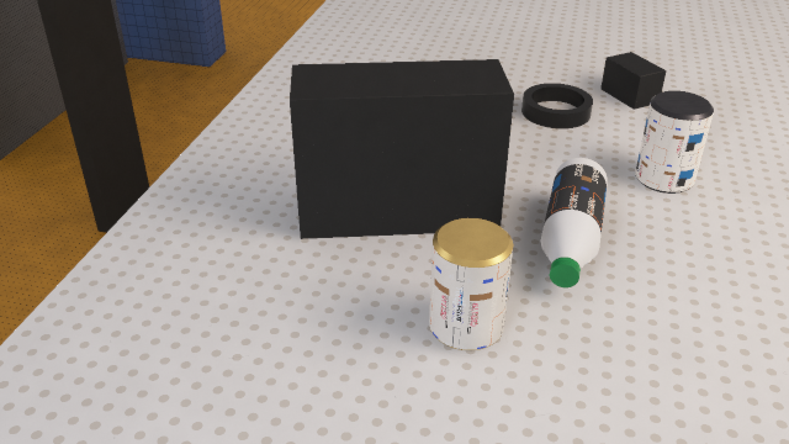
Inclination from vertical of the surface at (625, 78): 0°
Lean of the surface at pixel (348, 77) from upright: 90°
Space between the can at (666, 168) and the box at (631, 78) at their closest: 16.0 centimetres
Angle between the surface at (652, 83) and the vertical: 0°
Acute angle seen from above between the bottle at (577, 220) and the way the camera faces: 16°
